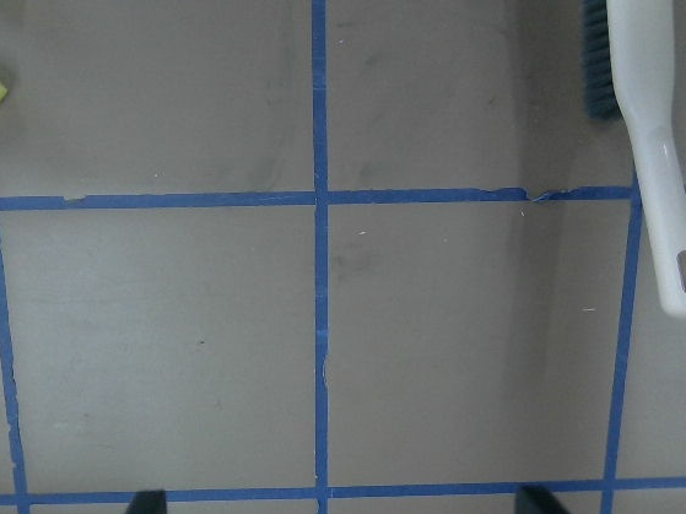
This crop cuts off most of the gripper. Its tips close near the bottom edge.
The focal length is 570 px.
[request] 40 cm forward along the gripper axis — would that still leave it short of the white brush handle seen at 641,23?
[reply] No.
[request] To center the white brush handle seen at 641,23 on the gripper's axis, what sideways and vertical motion is required? Answer in a sentence.
[reply] That's 20.3 cm right and 20.9 cm up.
